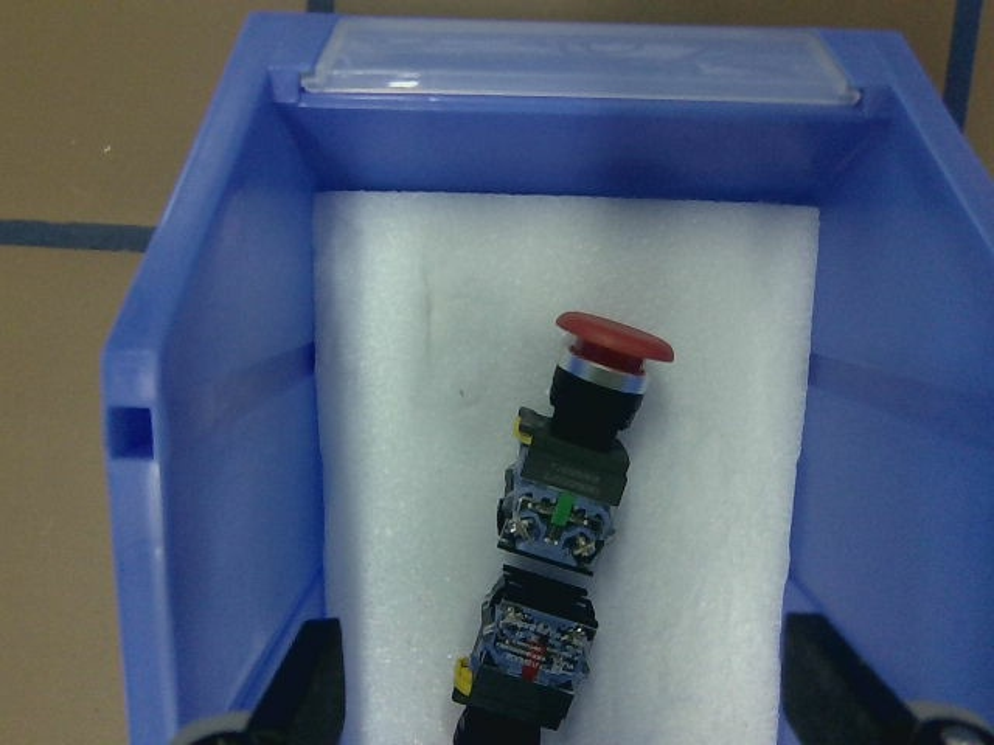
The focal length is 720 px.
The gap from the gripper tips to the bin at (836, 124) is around 6.3 inches.
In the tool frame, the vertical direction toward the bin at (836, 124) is up.
